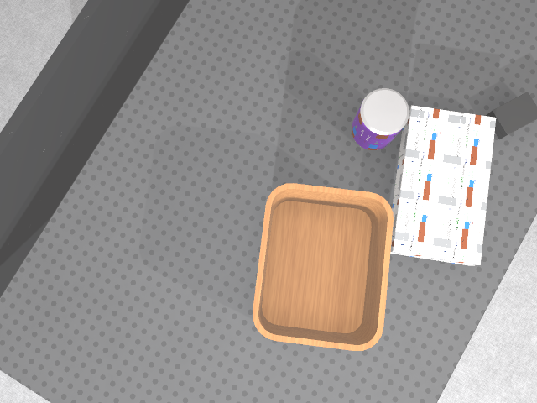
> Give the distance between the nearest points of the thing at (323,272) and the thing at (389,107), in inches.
4
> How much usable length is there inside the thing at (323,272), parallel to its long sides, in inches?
8
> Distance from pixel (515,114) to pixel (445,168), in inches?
6
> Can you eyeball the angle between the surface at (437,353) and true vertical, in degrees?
90
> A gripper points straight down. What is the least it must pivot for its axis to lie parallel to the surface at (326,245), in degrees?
90
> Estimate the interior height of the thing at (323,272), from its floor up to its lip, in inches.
5
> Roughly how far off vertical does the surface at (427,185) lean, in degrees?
90
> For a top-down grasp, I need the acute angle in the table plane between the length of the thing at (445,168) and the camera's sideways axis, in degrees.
81
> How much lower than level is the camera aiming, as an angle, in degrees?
82
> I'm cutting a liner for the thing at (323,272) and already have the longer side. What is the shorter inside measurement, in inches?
7
